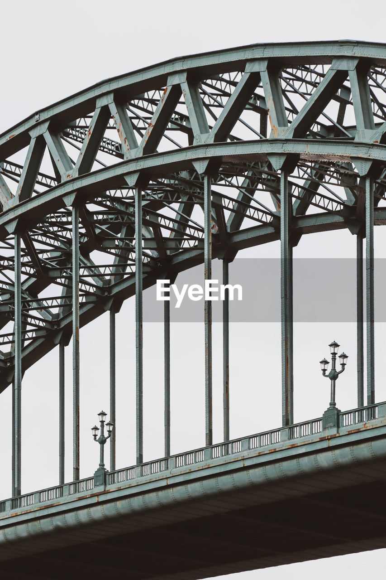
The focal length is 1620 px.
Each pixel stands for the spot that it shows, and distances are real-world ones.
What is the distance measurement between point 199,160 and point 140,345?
6.91m

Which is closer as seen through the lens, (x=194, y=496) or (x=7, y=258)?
(x=194, y=496)

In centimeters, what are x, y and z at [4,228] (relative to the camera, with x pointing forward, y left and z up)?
(6738, 785, 257)

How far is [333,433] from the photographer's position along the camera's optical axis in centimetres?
4778

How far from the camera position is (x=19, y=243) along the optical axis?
66.2m

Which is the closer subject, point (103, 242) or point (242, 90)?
point (242, 90)

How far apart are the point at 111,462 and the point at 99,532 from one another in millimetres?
9837

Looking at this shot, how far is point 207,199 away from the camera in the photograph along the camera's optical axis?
185 ft

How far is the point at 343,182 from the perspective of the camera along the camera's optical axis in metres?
59.0

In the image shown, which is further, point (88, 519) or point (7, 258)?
point (7, 258)

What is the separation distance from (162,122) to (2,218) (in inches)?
417

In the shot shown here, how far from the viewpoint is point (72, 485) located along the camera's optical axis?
58.4 metres

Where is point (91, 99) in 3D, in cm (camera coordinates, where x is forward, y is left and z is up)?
(6206, 390, 731)

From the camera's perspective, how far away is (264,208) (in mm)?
65188

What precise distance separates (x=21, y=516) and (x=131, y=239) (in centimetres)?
1557

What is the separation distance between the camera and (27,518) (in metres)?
60.1

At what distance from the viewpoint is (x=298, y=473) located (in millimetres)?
49156

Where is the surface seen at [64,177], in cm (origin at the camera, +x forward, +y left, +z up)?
(6312, 499, 438)

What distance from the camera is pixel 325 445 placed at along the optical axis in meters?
48.0

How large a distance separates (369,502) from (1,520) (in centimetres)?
1499

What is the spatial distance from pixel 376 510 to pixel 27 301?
925 inches
